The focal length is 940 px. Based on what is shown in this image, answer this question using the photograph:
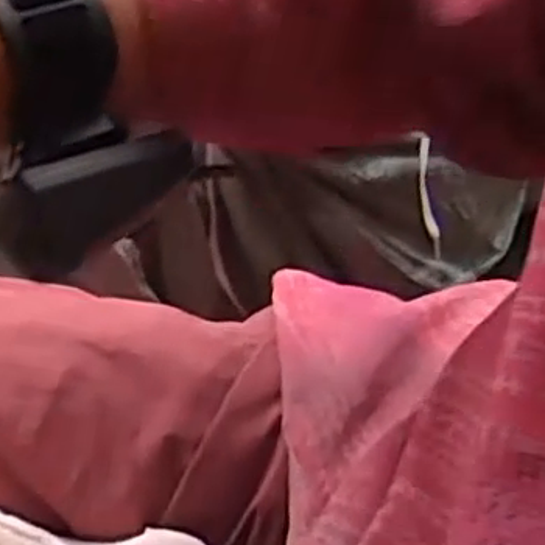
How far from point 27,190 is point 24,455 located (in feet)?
0.648

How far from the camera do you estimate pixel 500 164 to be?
1.197ft

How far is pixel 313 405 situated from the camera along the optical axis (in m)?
0.430

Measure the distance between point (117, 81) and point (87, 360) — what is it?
0.180 metres

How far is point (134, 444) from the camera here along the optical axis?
1.440ft

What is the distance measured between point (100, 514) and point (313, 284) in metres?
0.164

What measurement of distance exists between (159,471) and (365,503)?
122 millimetres

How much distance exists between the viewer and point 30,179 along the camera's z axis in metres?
0.278

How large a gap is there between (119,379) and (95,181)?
0.171 meters

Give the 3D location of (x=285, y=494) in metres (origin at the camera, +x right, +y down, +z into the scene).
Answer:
(0.005, 0.098, 0.433)

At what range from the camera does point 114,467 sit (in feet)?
1.444

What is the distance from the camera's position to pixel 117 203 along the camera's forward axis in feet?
0.993

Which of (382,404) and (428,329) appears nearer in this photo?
(382,404)

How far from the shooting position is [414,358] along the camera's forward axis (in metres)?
0.460

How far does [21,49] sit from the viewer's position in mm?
275

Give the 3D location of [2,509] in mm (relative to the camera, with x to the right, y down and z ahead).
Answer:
(-125, 108, 439)

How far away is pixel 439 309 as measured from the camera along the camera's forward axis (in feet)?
1.601

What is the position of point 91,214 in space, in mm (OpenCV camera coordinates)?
(-58, -19, 297)

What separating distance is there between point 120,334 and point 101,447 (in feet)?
0.179
